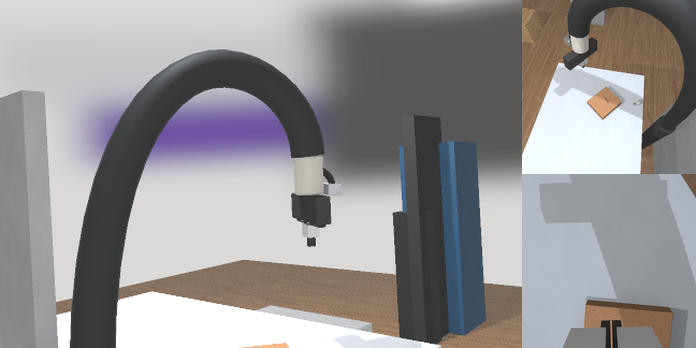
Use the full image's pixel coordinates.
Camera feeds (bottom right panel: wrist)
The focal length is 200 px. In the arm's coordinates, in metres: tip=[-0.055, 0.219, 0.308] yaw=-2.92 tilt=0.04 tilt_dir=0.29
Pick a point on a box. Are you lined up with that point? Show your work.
Box: pixel (631, 318)
Spot straight below the gripper: (614, 269)
Error right in the picture ≈ 0.025 m
Error up in the picture ≈ -0.072 m
Picture right, in the arm's axes = (cos(yaw), sin(yaw)) = (cos(-2.92), sin(-2.92)) = (-0.976, -0.220)
Picture up, in the arm's axes = (-sin(yaw), cos(yaw)) = (0.220, -0.976)
Move = error right × picture right + error up × picture up = 0.025 × (-0.976, -0.220) + (-0.072) × (0.220, -0.976) = (-0.040, 0.065) m
Goal = tip + move = (-0.055, 0.219) + (-0.040, 0.065) = (-0.095, 0.284) m
Distance to move = √((-0.040)² + 0.065²) = 0.076 m
Lined up (within 0.02 m)? 0.076 ≥ 0.02, so no
